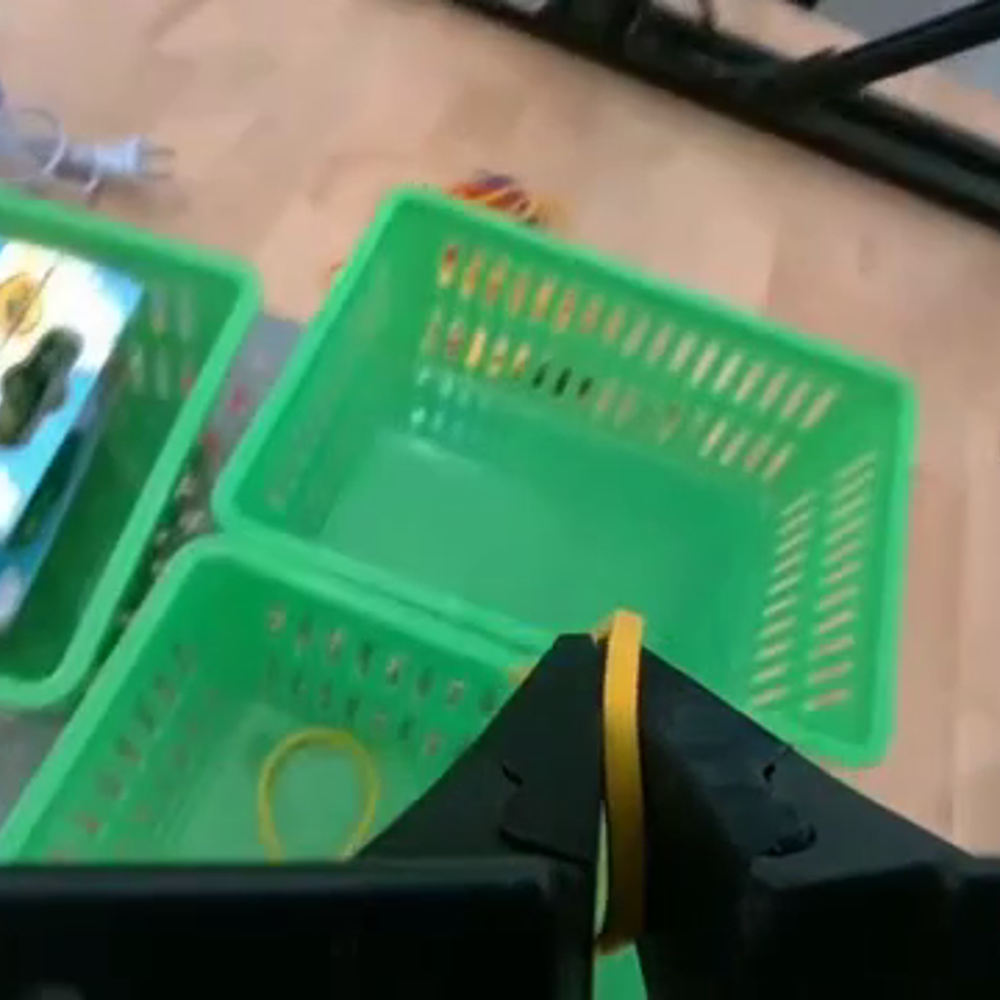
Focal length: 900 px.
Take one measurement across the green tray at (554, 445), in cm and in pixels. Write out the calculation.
Actual size ≈ 15.6 cm
Edge pixels: (297, 350), (901, 582)
Apparent size = √((901 − 297)² + (582 − 350)²) = 647 px
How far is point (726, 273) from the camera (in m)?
0.565
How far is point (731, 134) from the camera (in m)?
0.634
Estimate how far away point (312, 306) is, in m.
0.479
